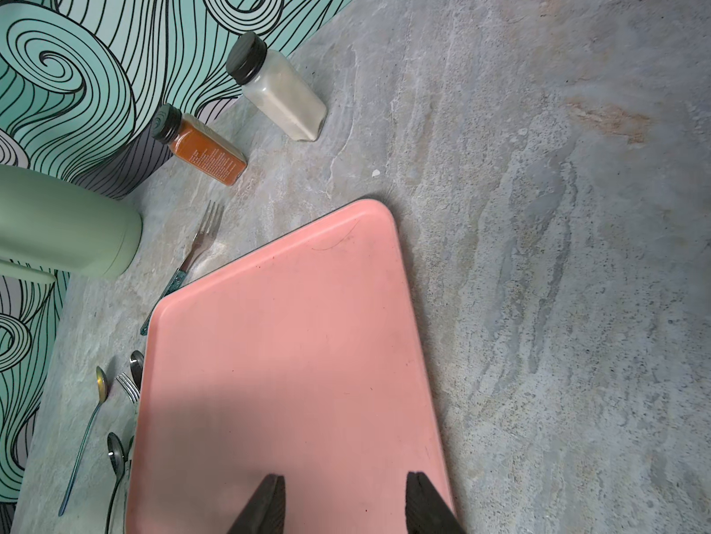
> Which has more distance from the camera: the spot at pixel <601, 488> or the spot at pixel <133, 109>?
The spot at pixel <133, 109>.
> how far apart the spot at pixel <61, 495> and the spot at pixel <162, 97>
0.653m.
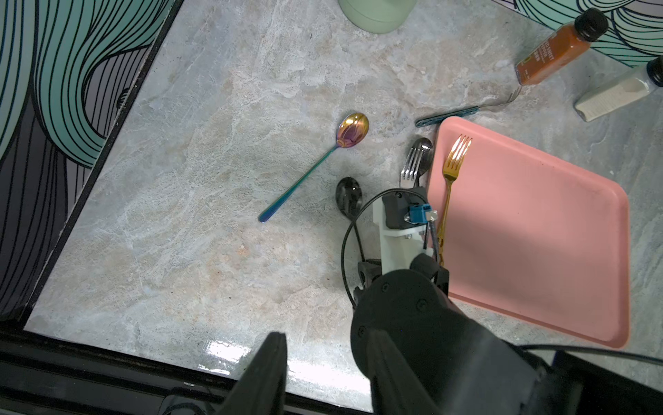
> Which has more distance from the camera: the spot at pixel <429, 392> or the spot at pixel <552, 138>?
The spot at pixel <552, 138>.
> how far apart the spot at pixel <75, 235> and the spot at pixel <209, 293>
0.173m.
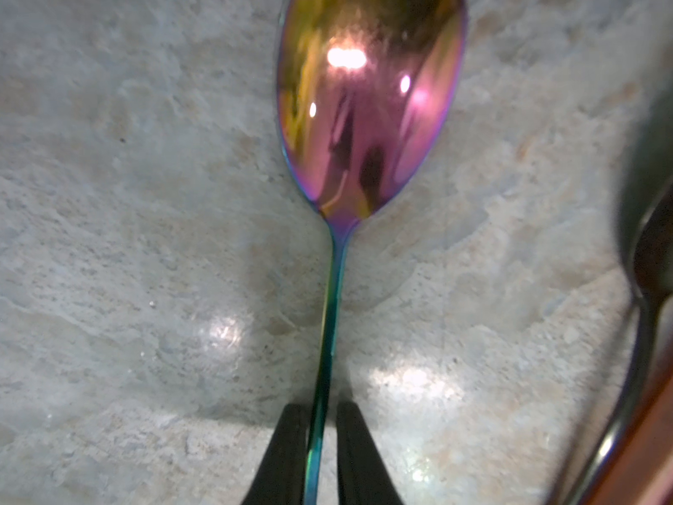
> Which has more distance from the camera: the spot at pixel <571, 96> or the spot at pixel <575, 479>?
The spot at pixel <575, 479>.
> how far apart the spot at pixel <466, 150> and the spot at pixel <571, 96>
0.027m.
